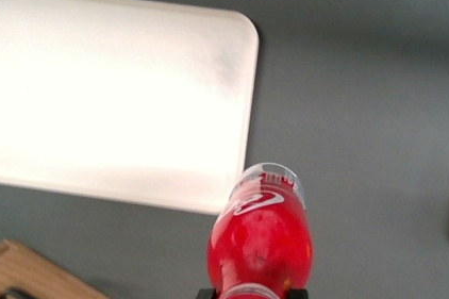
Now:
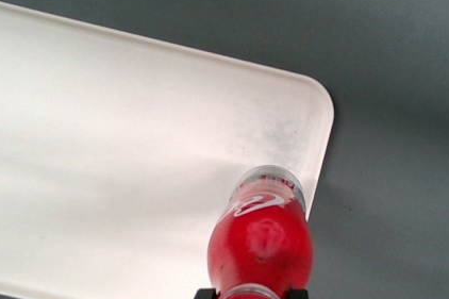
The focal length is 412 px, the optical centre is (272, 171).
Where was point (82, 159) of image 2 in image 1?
[91, 89]
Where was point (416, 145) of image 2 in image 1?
[321, 54]
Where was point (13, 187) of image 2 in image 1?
[47, 114]
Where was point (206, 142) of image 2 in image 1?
[174, 68]
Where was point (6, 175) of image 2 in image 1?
[42, 106]
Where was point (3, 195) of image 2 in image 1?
[42, 120]
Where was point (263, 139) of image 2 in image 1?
[213, 62]
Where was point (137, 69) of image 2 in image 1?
[121, 22]
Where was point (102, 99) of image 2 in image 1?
[100, 46]
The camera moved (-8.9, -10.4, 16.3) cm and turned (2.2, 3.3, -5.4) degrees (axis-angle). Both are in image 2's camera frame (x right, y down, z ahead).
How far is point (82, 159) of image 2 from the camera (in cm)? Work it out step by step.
Match in image 1: (91, 89)
Lens distortion: small
Without the rotation = (91, 89) rotated by (-2.2, -3.3, 5.4) degrees = (72, 85)
Disparity in y = 85 - 159 = -74 px
Pixels from centre = 85 - 171 = -86 px
Depth = (focal length * move down - pixels from centre * move ahead) / disparity = (412 * (-10.4) - (-86) * 16.3) / (-74) = (-4284.8 - (-1401.8)) / (-74) = -2883 / (-74) = 39.0 cm
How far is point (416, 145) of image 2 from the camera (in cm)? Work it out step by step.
Match in image 1: (321, 54)
Lens distortion: small
Without the rotation = (321, 54) rotated by (-2.2, -3.3, 5.4) degrees = (307, 75)
Disparity in x = 307 - 416 = -109 px
Pixels from centre = 307 - 272 = 35 px
Depth = (focal length * move right - pixels from centre * move ahead) / disparity = (412 * (-8.9) - 35 * 16.3) / (-109) = (-3666.8 - 570.5) / (-109) = -4237.3 / (-109) = 38.9 cm
